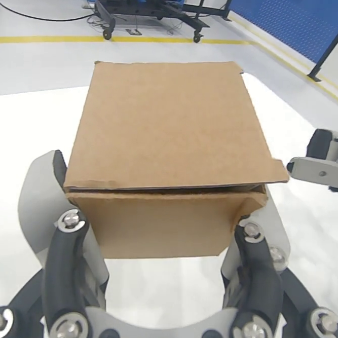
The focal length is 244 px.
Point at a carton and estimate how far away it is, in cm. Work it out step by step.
Pixel: (165, 151)
Edges: (69, 160), (278, 159)
Size in pixels = sqrt((278 - 69)^2 + (160 - 159)^2) = 209 px
Physical size ≈ 8.4 cm
Distance = focal length * physical size / size in pixels = 244 * 8.4 / 209 = 9.8 cm
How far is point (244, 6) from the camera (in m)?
2.989
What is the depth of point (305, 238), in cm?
33.3
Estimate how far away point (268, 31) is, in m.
2.884
